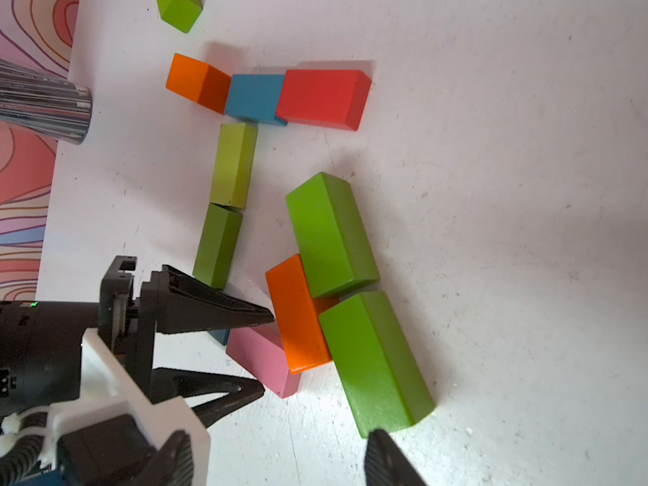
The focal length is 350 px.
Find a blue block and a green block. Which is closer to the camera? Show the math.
Blue block: at (254, 93), depth ~ 26.1 cm
Green block: at (391, 400), depth ~ 16.3 cm
Depths: 16.3 < 26.1
Closer: green block
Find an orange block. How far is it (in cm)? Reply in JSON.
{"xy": [296, 309], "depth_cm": 20.6}
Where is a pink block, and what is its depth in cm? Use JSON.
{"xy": [254, 348], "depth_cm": 24.2}
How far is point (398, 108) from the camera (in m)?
0.201
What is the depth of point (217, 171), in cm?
28.5
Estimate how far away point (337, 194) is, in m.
0.200
